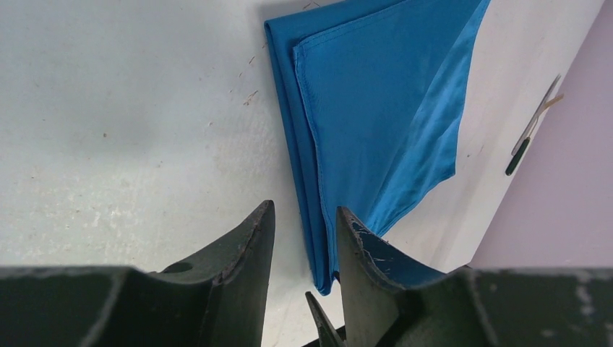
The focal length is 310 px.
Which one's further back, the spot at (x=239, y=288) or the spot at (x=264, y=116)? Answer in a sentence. The spot at (x=264, y=116) is further.
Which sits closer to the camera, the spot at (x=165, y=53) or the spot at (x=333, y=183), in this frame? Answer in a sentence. The spot at (x=165, y=53) is closer.
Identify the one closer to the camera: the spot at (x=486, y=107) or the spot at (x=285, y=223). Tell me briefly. The spot at (x=285, y=223).
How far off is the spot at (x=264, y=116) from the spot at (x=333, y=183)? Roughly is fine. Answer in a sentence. It comes to 85 millimetres.
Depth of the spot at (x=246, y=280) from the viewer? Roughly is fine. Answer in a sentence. The spot at (x=246, y=280) sits about 78 millimetres away.
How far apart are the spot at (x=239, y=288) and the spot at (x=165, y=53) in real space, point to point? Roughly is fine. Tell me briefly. About 116 millimetres apart.
